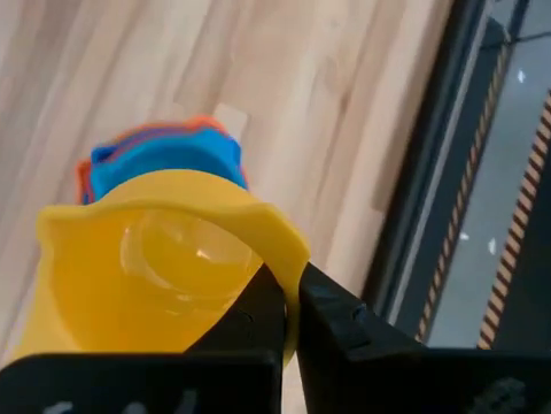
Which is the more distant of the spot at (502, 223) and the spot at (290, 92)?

The spot at (502, 223)

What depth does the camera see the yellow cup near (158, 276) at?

4.9 inches

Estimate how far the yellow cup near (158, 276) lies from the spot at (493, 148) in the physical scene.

67.6 inches

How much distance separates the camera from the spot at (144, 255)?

4.9 inches

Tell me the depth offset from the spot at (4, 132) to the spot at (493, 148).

53.6 inches

